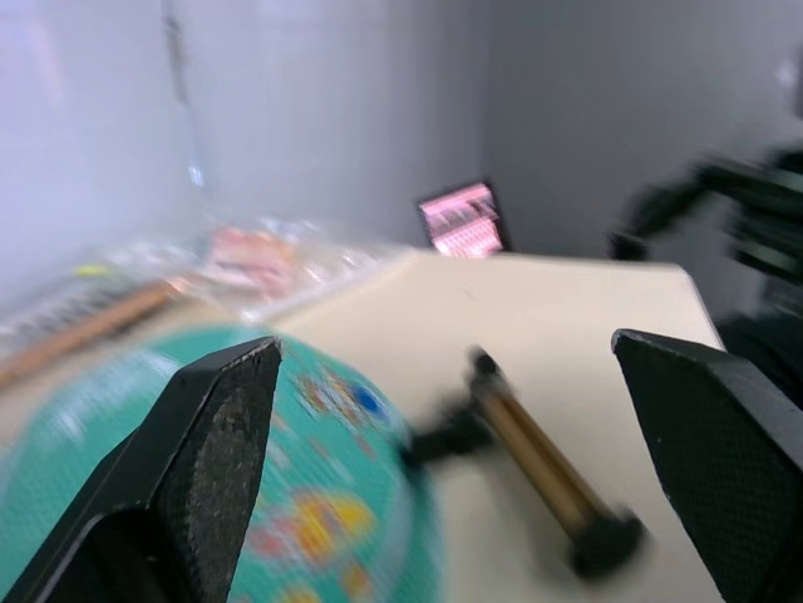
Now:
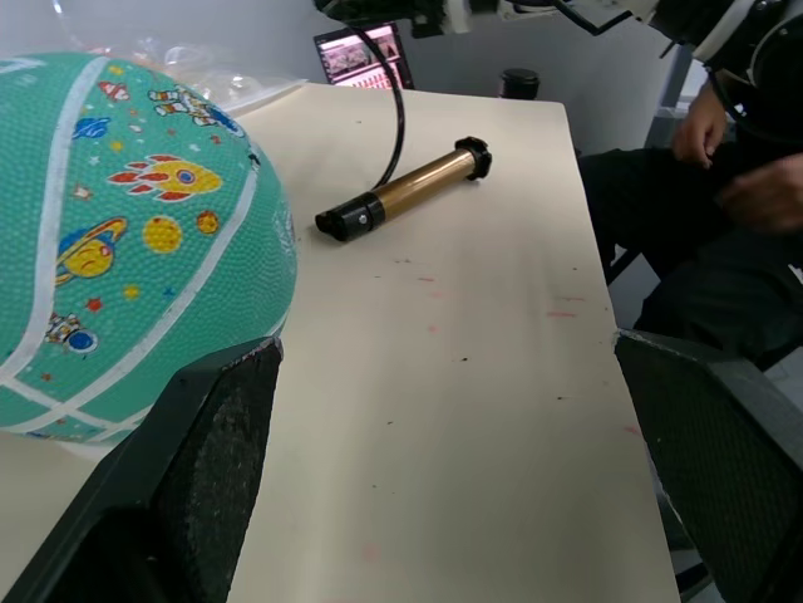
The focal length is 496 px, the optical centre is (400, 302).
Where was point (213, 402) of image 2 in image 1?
on the gripper
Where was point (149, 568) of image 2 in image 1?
on the gripper
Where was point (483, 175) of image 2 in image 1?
hidden
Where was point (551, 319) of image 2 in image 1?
hidden
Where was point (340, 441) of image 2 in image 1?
out of view
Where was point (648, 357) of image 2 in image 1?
on the gripper
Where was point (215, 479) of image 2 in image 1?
on the gripper
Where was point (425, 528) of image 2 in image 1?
out of view
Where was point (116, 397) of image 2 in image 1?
out of view
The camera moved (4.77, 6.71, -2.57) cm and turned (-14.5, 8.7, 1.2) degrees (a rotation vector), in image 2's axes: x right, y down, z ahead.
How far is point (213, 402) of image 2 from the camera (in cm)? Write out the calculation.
Same point in image 1: it moves with the camera, so can't triangulate
Depth by eye ~ 6.9 cm
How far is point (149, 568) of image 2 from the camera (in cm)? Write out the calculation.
Same point in image 1: it moves with the camera, so can't triangulate
Depth by eye ~ 5.7 cm
